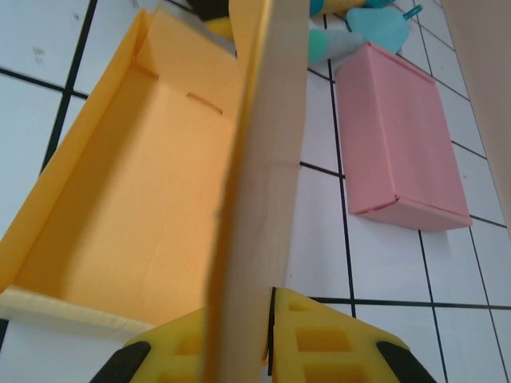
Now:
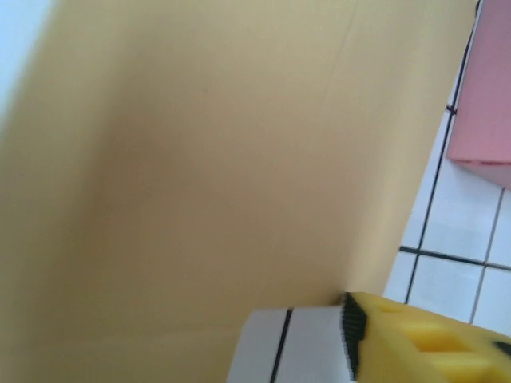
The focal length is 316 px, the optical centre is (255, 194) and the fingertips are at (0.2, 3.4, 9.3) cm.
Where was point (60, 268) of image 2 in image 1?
out of view
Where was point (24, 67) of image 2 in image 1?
out of view
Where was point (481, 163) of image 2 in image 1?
[374, 210]
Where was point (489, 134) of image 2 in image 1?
[370, 186]
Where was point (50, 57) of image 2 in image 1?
out of view
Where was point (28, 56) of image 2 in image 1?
out of view
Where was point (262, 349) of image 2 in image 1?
out of view
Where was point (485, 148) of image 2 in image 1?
[371, 197]
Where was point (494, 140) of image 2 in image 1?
[375, 189]
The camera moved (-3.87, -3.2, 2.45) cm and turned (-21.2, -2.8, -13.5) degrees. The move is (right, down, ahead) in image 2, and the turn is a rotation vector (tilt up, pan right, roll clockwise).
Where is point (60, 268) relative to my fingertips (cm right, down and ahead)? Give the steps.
In image 1: out of view, so can't triangulate
Estimated depth ~ 9.7 cm
Right of the camera = (x - centre x) * depth / focal length = (60 - 255) * 9.7 / 316 = -6.0 cm
Down from the camera = (y - centre y) * depth / focal length = (268 - 194) * 9.7 / 316 = 2.3 cm
From the fingertips = (right, down, depth) - fingertips = (-6.0, 2.3, 9.7) - (0.2, 3.4, 9.3) = (-6.2, -1.1, 0.4) cm
Between the fingers? no
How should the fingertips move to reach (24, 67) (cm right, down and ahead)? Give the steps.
In image 1: out of view, so can't triangulate
Estimated depth ~ 9.0 cm
Right of the camera = (x - centre x) * depth / focal length = (24 - 255) * 9.0 / 316 = -6.6 cm
Down from the camera = (y - centre y) * depth / focal length = (67 - 194) * 9.0 / 316 = -3.6 cm
From the fingertips = (right, down, depth) - fingertips = (-6.6, -3.6, 9.0) - (0.2, 3.4, 9.3) = (-6.8, -7.0, -0.3) cm
Between the fingers? no
